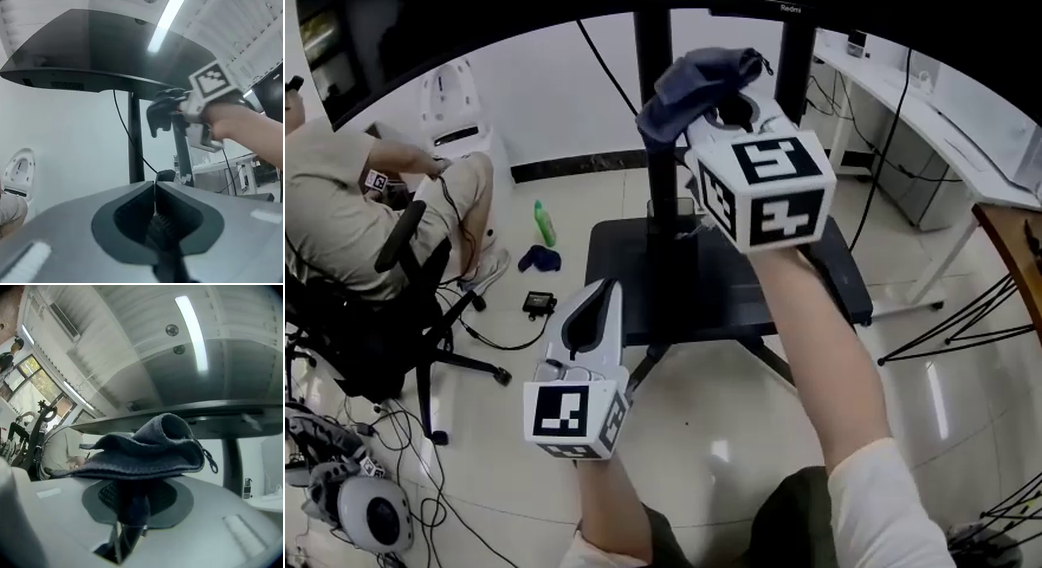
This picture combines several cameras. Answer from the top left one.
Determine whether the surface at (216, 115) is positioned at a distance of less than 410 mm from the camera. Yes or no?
yes
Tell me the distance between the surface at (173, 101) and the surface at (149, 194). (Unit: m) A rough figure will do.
0.27 m
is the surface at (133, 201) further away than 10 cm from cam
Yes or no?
no
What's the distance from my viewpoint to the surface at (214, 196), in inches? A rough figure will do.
3 in
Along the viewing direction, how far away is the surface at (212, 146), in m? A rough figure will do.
0.27 m
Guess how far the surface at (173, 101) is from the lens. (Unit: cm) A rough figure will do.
29 cm
